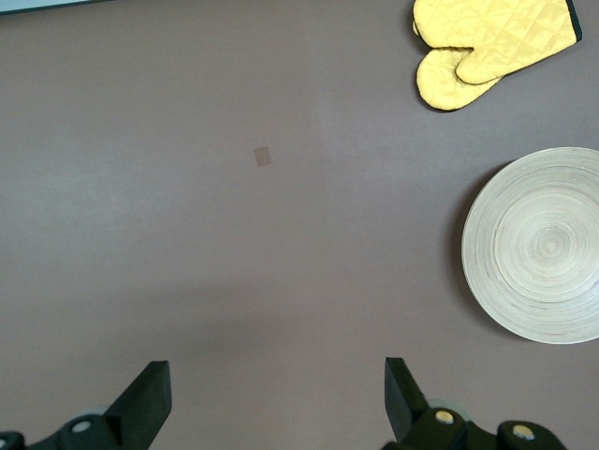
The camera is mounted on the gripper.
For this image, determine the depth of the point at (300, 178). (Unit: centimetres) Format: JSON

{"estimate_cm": 58.9}

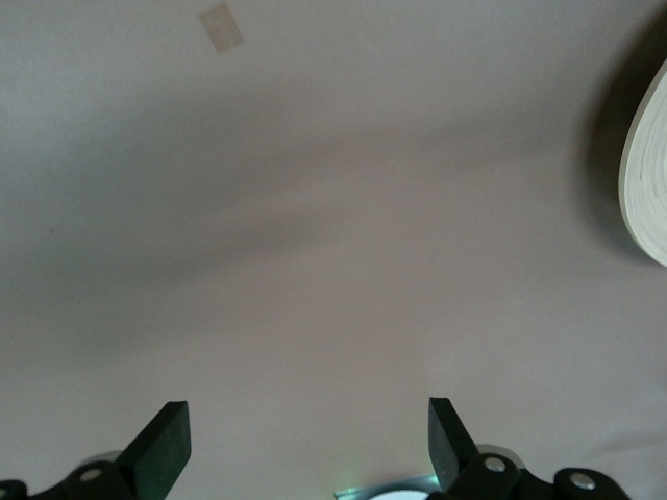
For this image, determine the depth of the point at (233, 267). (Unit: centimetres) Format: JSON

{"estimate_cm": 40.9}

